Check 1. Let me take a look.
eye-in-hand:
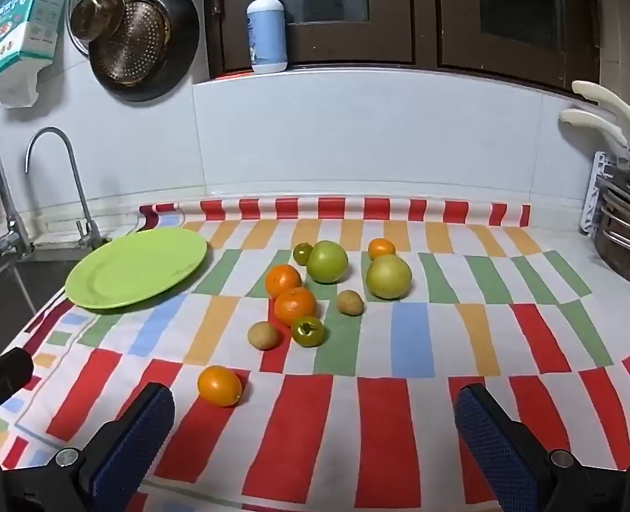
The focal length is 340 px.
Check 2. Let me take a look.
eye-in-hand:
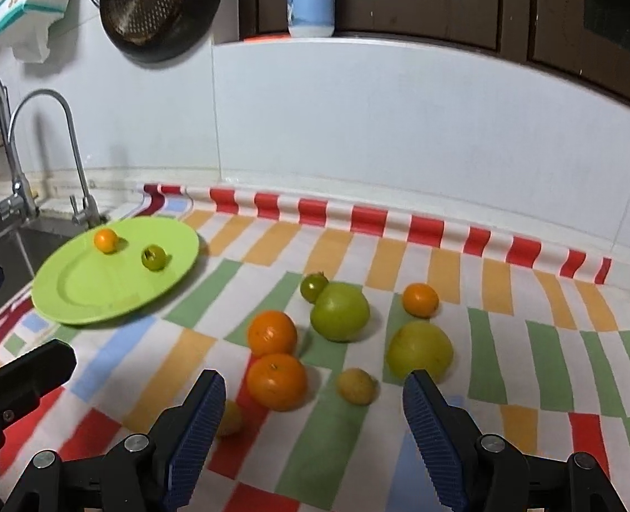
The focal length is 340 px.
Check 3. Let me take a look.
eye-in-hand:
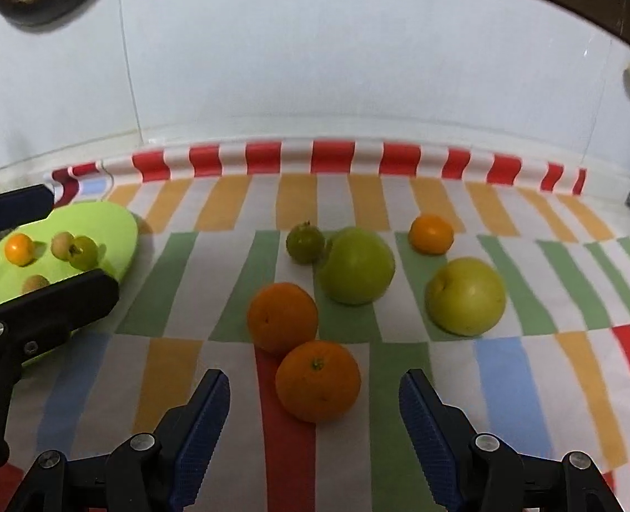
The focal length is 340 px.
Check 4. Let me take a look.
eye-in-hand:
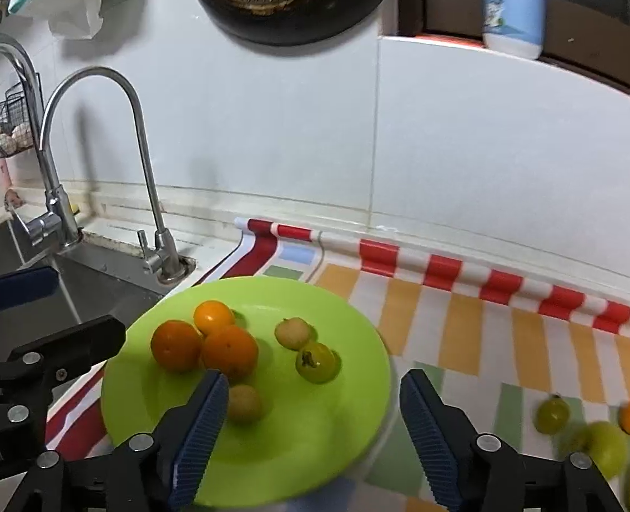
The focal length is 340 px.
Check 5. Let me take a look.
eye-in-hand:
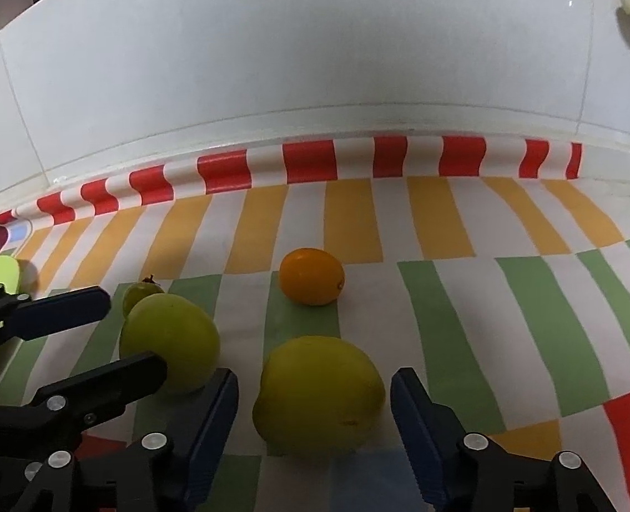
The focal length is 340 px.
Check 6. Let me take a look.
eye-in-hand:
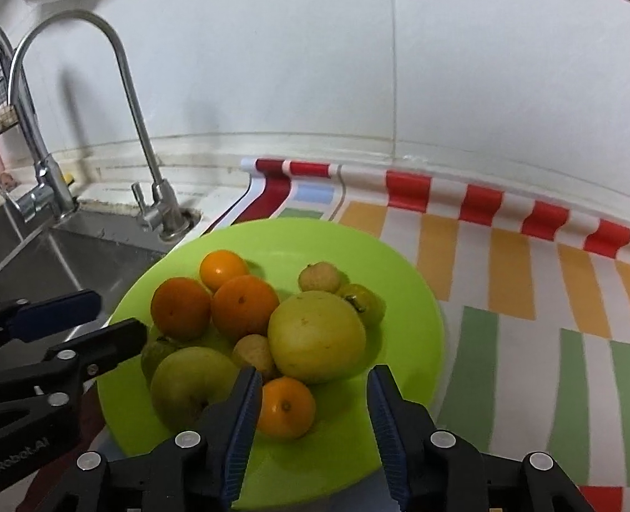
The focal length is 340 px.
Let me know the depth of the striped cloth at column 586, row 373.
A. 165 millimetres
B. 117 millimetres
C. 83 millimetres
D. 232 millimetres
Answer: A. 165 millimetres
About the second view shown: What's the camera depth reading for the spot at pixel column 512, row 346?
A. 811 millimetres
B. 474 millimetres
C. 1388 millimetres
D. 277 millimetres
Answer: D. 277 millimetres
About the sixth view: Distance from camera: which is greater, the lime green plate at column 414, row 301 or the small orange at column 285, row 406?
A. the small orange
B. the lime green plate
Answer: B. the lime green plate
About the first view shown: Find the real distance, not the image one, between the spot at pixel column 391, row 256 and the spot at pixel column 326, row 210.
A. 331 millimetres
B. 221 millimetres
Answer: B. 221 millimetres
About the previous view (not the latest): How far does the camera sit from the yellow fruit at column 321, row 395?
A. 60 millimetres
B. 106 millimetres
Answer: B. 106 millimetres
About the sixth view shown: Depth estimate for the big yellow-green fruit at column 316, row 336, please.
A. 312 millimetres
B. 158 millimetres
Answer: B. 158 millimetres
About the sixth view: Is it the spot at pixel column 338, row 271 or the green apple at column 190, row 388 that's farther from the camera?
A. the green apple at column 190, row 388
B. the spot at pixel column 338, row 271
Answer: B. the spot at pixel column 338, row 271
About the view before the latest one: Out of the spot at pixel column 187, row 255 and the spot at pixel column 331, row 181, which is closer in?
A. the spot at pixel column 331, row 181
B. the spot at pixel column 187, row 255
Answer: B. the spot at pixel column 187, row 255
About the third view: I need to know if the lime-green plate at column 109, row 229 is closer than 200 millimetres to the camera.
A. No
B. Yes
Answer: A. No
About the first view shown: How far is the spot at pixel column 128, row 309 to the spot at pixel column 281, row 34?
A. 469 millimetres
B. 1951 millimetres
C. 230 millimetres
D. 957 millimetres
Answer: A. 469 millimetres
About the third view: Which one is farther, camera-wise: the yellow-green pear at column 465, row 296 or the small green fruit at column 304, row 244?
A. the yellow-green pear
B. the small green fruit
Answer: B. the small green fruit
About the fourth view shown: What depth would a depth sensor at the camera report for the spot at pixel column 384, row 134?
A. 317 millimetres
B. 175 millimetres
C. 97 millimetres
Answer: A. 317 millimetres
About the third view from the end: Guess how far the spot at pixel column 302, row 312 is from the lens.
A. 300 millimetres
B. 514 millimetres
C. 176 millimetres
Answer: A. 300 millimetres
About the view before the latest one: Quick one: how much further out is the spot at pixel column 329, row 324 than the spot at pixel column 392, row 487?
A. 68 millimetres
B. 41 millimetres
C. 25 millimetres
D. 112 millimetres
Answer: A. 68 millimetres
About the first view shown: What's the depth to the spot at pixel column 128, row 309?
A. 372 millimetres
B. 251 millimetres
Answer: A. 372 millimetres
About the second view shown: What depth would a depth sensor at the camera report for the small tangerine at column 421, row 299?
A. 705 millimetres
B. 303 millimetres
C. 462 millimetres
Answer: B. 303 millimetres
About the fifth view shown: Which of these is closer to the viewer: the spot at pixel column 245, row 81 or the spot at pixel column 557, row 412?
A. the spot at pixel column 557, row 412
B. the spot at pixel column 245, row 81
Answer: A. the spot at pixel column 557, row 412
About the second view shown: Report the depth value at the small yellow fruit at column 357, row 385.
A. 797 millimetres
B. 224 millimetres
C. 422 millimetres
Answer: B. 224 millimetres
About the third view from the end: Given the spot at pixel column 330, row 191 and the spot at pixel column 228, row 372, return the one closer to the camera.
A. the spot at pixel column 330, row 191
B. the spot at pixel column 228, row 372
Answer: B. the spot at pixel column 228, row 372
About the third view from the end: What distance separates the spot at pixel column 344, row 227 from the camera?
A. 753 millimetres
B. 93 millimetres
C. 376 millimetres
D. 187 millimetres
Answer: C. 376 millimetres
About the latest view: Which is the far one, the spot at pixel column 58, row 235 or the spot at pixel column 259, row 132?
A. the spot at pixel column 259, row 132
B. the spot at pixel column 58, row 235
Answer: B. the spot at pixel column 58, row 235
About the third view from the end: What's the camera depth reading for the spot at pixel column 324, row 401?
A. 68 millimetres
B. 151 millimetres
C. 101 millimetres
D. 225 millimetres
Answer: D. 225 millimetres
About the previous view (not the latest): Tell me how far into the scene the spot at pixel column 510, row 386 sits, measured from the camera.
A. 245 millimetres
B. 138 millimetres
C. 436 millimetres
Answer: B. 138 millimetres
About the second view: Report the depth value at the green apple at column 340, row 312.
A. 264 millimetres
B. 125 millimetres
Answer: A. 264 millimetres
